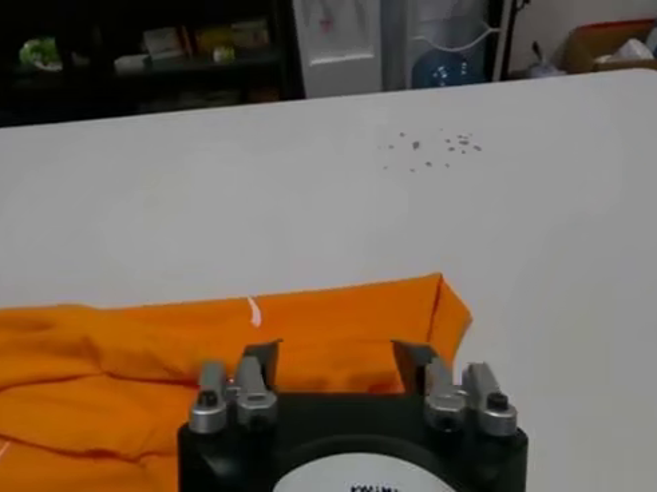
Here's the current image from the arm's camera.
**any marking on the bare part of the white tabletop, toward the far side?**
a cluster of small dark specks

**Compare the point at (142,357) with the point at (253,272): which one is closer to the camera?**
the point at (142,357)

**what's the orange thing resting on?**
It's lying on the white table.

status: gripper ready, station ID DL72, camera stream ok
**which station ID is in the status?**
The station ID is DL72.

**How far away does the T-shirt at (153,349) sit from the point where this was shot? Report lengths in cm. Round it.**
approx. 32cm

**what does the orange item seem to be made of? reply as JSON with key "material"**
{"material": "fabric"}

